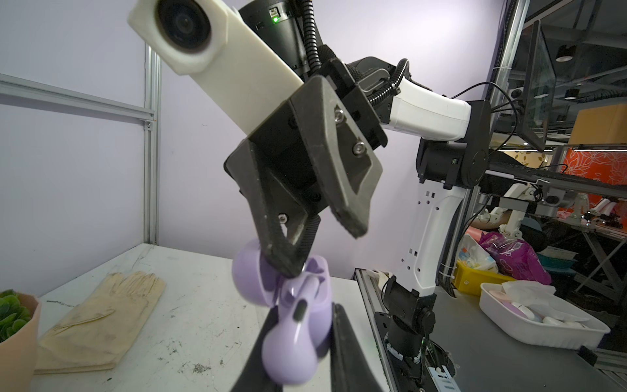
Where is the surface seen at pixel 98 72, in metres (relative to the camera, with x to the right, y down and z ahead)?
(-0.501, -0.270, 0.528)

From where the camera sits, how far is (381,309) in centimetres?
58.8

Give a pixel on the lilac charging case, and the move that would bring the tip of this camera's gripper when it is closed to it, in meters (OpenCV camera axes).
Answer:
(320, 298), offset (0.006, -0.015, -0.013)

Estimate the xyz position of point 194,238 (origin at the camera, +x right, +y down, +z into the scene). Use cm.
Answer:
(-40.0, 15.0, 77.9)

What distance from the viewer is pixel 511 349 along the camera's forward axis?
0.518 metres

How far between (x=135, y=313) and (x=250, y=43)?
54.6 cm

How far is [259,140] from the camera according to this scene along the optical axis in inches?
5.25

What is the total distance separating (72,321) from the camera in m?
0.398

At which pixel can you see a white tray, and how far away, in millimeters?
(542, 326), 519 millimeters

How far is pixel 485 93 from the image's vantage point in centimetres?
65.3

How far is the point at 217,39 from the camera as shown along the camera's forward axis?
4.26 inches

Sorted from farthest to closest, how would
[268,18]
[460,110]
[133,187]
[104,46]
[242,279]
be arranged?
[133,187]
[104,46]
[460,110]
[268,18]
[242,279]

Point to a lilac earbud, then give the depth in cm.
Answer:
(292, 346), 6.8 cm

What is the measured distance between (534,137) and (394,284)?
54.4 centimetres

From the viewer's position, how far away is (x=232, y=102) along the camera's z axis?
128mm

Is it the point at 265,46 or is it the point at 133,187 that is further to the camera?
the point at 133,187

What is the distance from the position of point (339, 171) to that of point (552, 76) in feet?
2.870

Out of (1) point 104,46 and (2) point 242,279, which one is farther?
(1) point 104,46

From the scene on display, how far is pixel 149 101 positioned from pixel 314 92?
2.561 ft

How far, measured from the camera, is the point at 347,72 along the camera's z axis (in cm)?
13.6
